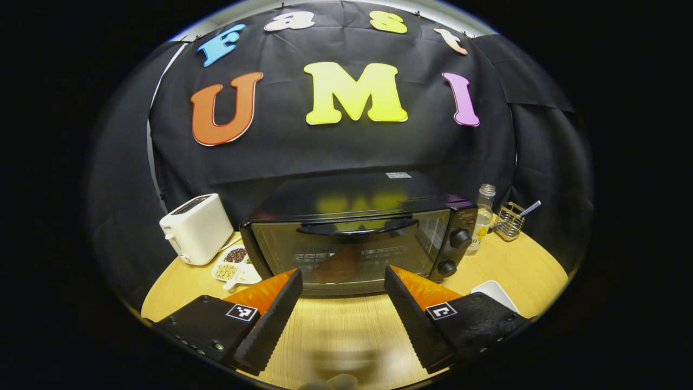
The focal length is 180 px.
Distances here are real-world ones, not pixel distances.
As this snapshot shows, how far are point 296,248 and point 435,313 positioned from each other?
172 mm

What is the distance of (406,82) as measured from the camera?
0.44m

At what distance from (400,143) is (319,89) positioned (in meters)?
0.33

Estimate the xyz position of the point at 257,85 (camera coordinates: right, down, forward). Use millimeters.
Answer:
(-288, -422, 394)

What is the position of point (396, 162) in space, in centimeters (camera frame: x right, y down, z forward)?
(16.2, -13.3, 52.1)

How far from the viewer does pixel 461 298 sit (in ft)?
0.22

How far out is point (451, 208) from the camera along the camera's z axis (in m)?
0.18

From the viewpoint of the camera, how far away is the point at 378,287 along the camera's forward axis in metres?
0.24

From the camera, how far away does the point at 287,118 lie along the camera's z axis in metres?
0.45

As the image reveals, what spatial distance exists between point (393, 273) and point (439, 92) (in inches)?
26.87

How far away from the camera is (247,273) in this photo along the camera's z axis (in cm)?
29.2

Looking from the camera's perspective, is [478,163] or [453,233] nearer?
[453,233]

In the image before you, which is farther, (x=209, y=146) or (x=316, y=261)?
(x=209, y=146)

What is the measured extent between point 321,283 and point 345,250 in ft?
0.28

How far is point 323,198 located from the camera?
0.24 m

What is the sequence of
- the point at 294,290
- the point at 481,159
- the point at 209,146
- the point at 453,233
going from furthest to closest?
1. the point at 481,159
2. the point at 209,146
3. the point at 453,233
4. the point at 294,290

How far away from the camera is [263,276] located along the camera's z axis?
0.717 feet

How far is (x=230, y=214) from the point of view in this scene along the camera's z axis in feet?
1.64

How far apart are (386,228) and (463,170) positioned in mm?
597

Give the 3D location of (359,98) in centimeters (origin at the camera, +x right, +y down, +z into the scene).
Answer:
(4.3, -35.1, 45.0)

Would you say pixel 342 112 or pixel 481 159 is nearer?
pixel 342 112

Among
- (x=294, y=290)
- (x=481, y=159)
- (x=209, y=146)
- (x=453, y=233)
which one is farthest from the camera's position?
(x=481, y=159)

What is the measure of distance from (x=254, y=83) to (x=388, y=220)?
0.61 metres
